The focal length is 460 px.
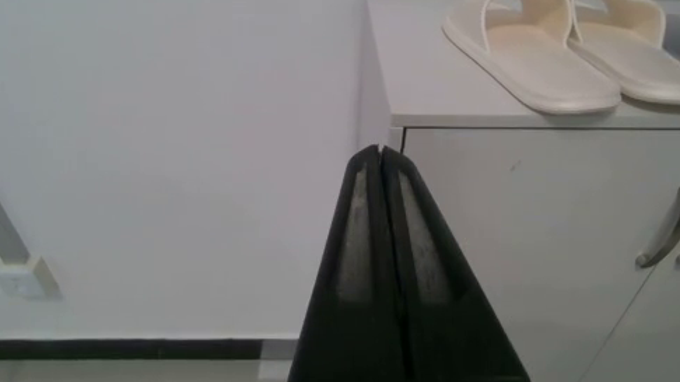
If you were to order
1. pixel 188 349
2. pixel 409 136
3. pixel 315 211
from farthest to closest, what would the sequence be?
pixel 188 349
pixel 315 211
pixel 409 136

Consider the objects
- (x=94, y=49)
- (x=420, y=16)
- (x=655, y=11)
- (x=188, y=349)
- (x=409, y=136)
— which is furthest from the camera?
(x=188, y=349)

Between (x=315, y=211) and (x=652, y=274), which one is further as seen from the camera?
(x=315, y=211)

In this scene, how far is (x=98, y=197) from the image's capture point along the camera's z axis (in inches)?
23.94

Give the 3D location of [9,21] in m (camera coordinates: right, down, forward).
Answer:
(-0.342, -0.175, 0.463)

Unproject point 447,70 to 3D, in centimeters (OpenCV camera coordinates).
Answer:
(7.2, -8.1, 30.3)

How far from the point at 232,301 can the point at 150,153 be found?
300 mm

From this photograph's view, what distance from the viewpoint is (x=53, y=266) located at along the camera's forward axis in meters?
0.687

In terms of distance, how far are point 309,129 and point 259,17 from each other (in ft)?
0.466

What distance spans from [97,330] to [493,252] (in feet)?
2.386

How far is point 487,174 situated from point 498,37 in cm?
10.7

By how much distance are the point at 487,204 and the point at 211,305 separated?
0.579m

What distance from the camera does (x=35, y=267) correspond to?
66.8 cm

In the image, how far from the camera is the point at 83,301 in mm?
742

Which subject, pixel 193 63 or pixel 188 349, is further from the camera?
pixel 188 349

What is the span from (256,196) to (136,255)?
219 mm

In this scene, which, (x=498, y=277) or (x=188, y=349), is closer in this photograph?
(x=498, y=277)

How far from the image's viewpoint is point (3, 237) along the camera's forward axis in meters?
0.635

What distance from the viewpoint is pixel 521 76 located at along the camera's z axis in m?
0.277

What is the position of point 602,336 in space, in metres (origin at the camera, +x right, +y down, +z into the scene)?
(0.245, 0.136, 0.422)

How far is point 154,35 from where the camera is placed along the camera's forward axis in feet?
1.573

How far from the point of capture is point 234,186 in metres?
0.604

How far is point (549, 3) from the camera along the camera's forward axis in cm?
32.1
